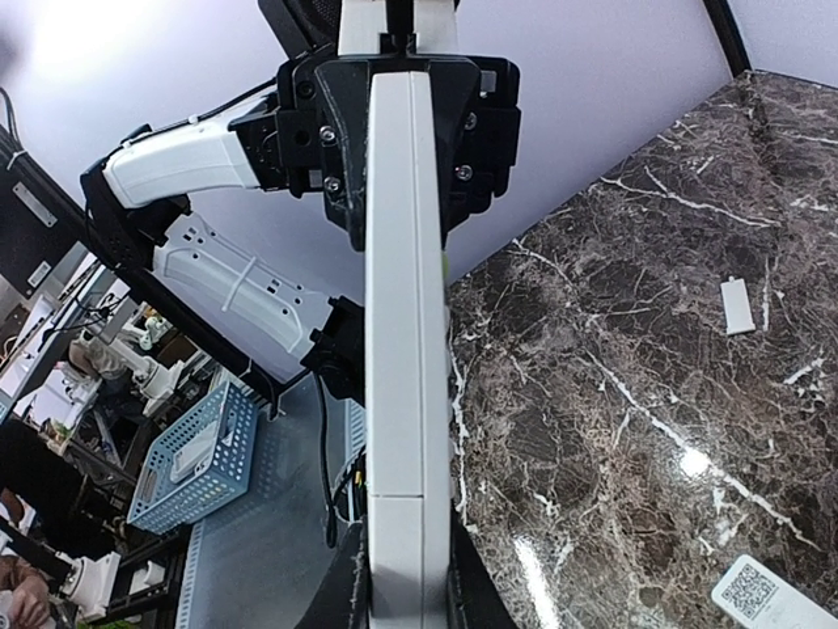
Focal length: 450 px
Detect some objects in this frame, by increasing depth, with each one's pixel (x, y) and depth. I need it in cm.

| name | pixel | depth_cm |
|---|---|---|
| small white rectangular block | [736, 307] | 32.4 |
| light blue plastic basket | [159, 506] | 63.1 |
| white tag with QR code | [43, 269] | 63.2 |

